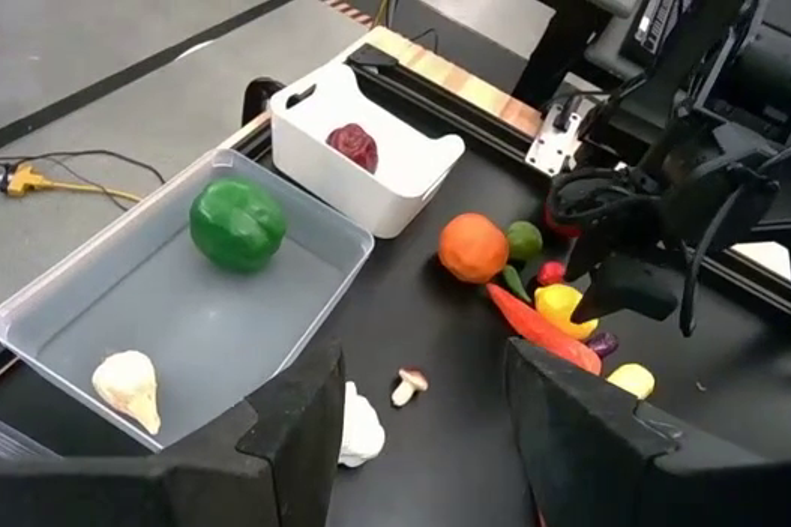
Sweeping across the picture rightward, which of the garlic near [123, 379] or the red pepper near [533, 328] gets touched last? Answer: the red pepper
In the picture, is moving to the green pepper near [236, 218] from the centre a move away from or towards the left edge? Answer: towards
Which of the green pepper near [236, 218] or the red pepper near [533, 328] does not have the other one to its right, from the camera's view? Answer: the red pepper
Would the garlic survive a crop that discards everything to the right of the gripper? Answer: yes
